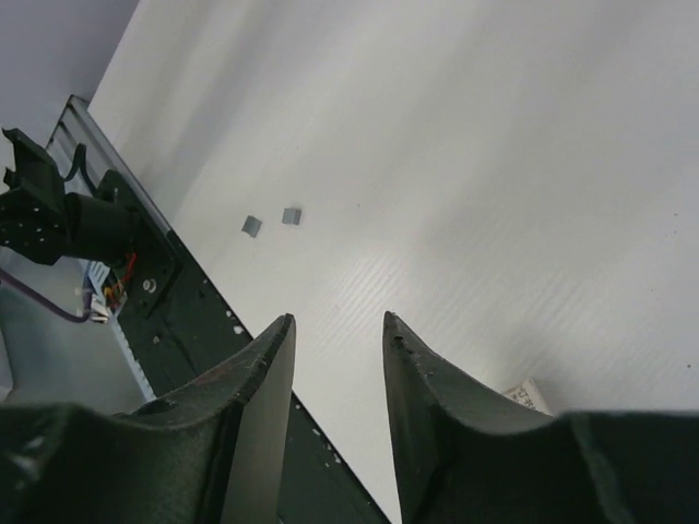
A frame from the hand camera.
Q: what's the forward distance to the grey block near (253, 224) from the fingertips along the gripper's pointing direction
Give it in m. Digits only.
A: 0.173
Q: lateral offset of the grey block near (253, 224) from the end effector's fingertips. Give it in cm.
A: left: 7.5
